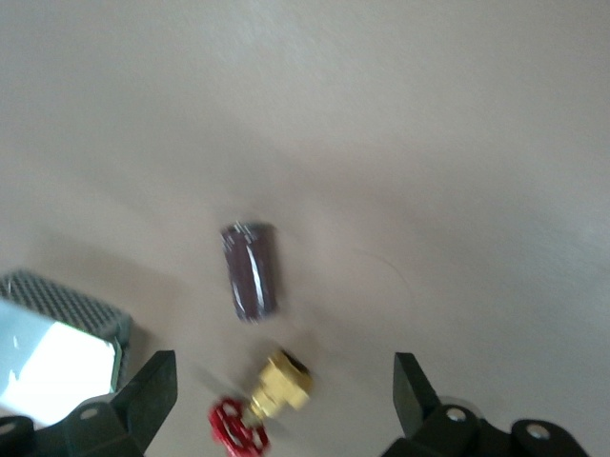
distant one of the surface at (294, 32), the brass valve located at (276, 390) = brass valve located at (276, 390)
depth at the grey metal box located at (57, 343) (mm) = 268
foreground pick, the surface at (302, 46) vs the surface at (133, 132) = surface at (302, 46)
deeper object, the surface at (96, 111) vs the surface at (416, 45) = surface at (96, 111)
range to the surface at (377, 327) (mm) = 258
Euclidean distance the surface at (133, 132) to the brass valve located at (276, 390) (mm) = 205
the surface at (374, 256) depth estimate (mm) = 245
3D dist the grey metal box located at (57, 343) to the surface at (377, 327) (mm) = 233
